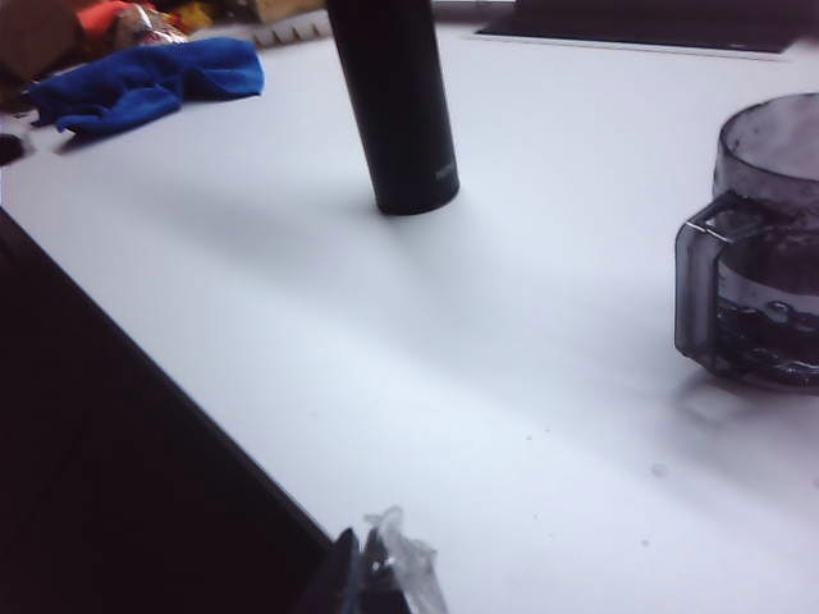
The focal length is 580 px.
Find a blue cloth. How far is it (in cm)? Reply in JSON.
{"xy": [135, 86], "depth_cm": 77.3}
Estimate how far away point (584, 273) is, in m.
0.33
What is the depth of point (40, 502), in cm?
120.2
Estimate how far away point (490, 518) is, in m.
0.22
